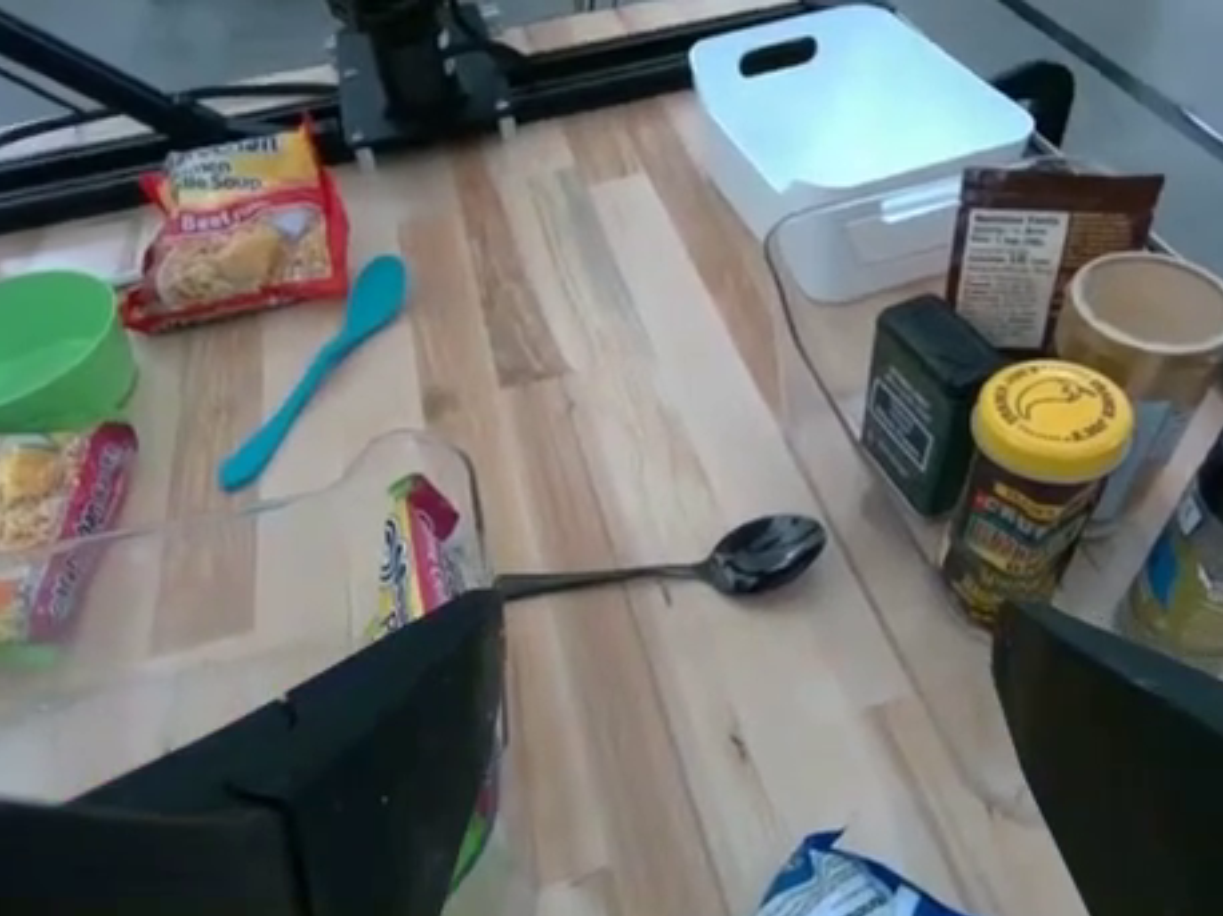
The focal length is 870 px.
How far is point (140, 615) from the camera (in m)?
0.398
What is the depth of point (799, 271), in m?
0.498
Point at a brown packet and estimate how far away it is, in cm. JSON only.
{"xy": [1050, 214], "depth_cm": 36.3}
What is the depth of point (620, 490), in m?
0.428
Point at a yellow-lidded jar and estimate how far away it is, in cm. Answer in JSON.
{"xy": [1050, 423], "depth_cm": 28.4}
